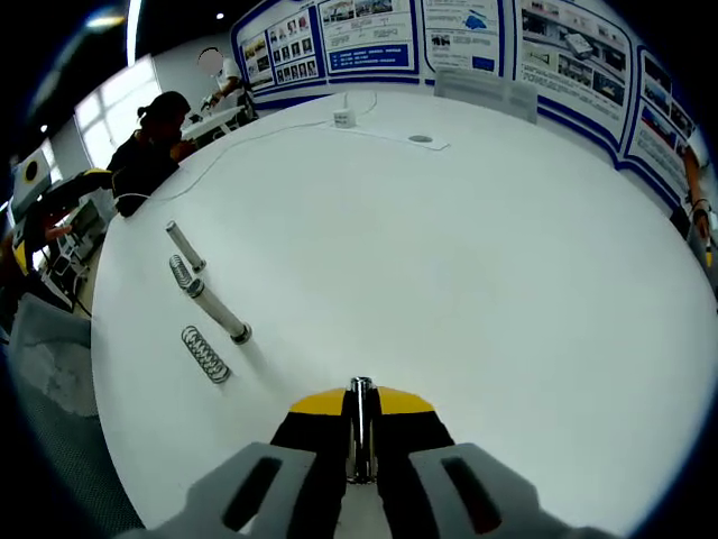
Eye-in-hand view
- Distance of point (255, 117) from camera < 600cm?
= Yes.
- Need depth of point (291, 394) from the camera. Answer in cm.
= 12.2
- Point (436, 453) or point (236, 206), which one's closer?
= point (436, 453)
